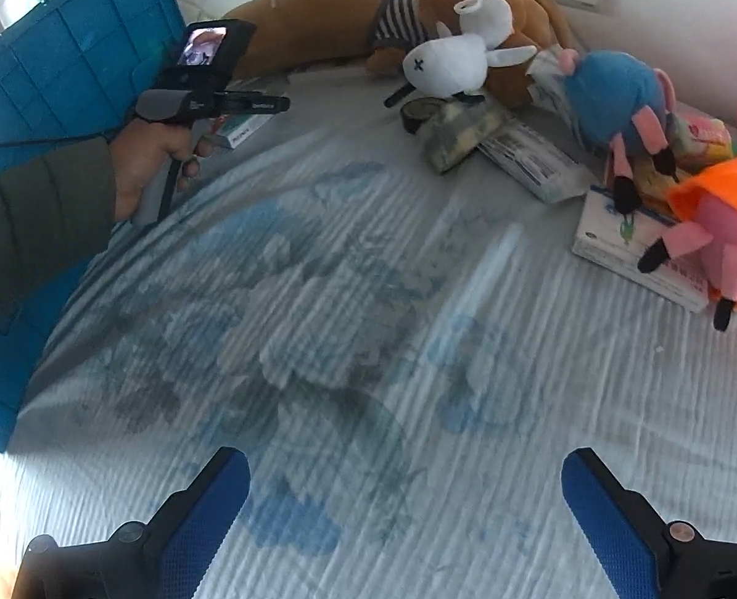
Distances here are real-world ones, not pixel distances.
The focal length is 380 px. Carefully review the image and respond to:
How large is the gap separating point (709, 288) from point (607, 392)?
0.132 metres

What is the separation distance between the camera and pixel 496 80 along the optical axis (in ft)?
1.082

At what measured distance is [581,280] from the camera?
25.8 centimetres

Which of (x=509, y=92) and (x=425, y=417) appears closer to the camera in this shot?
(x=425, y=417)

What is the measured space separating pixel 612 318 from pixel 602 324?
1.2cm

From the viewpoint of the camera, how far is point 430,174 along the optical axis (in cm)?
33.9

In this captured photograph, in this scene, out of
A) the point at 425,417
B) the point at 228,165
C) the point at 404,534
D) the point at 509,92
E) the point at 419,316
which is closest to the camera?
the point at 404,534

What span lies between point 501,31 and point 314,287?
26.8 cm

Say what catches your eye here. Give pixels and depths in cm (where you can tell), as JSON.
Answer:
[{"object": "box", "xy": [242, 128], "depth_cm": 43.3}, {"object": "blue crate", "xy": [44, 60]}]

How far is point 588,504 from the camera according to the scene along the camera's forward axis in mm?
83

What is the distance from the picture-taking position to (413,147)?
36.2 centimetres

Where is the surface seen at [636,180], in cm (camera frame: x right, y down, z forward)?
(21.8, -10.7, 24.8)

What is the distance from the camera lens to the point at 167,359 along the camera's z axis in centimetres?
30.1

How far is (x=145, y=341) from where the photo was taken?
0.316 metres

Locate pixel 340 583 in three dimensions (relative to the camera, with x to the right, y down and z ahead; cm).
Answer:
(-2.3, 17.8, 19.2)

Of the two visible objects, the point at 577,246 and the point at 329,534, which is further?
the point at 577,246

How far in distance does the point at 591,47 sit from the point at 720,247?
0.420 m

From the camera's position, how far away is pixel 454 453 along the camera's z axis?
0.220 metres
